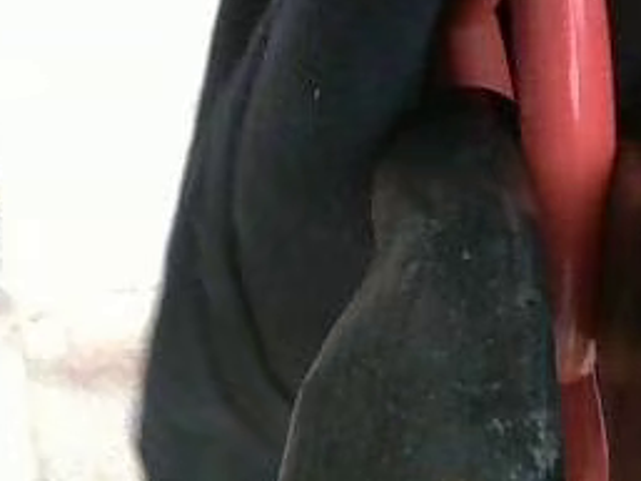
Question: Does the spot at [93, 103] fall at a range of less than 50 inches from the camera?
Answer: yes

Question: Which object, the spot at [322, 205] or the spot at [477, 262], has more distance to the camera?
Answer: the spot at [322, 205]

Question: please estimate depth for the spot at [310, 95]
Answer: ~3.6 inches

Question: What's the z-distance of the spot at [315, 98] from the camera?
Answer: ~3.6 inches

